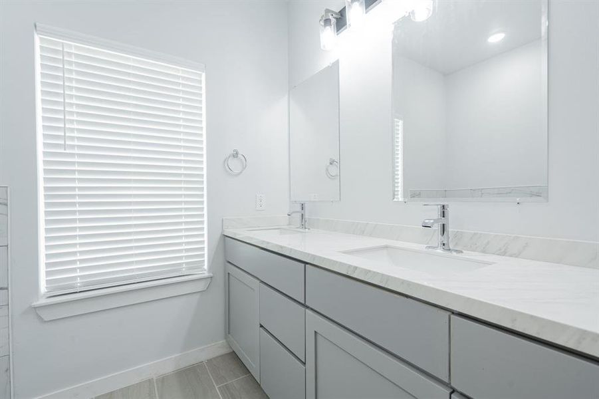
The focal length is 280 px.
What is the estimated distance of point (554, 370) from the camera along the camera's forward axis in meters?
0.48

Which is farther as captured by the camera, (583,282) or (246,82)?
(246,82)

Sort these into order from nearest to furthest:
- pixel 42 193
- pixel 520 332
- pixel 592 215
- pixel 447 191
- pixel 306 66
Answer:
1. pixel 520 332
2. pixel 592 215
3. pixel 447 191
4. pixel 42 193
5. pixel 306 66

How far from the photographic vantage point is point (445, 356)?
0.63m

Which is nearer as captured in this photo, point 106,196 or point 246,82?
point 106,196

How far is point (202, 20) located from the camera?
186 cm

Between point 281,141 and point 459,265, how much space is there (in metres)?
1.53

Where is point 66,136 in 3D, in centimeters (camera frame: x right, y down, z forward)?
(-122, -33, 147)

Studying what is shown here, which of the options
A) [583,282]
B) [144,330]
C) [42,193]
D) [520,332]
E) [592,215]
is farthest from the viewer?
[144,330]

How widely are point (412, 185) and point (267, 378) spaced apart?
3.89 feet

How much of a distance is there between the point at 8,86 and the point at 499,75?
2.14 m

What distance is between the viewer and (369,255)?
4.04ft

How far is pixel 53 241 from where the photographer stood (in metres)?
1.44

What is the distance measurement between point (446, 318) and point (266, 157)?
5.56 ft

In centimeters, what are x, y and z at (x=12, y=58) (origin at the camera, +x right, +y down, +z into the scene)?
(-138, -67, 134)

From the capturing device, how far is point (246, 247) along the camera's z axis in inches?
62.7

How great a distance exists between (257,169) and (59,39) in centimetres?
128

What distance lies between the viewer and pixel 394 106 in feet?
4.55

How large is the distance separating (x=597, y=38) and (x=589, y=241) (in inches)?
23.5

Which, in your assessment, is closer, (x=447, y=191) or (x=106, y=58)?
(x=447, y=191)

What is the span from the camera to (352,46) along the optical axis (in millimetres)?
1647

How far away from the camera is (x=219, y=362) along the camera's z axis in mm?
1815

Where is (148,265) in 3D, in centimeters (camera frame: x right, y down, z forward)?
(-91, 40, 169)
